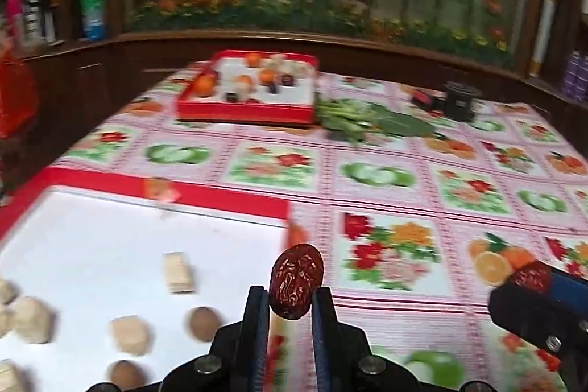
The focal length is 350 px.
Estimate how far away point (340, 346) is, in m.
0.086
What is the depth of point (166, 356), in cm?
17.0
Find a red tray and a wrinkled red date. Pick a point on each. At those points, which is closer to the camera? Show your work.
Red tray: pixel (263, 110), depth ≈ 40.6 cm
Wrinkled red date: pixel (298, 272), depth ≈ 12.1 cm
Compare the depths: 12.1 < 40.6
Closer to the camera: wrinkled red date
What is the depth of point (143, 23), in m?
1.081
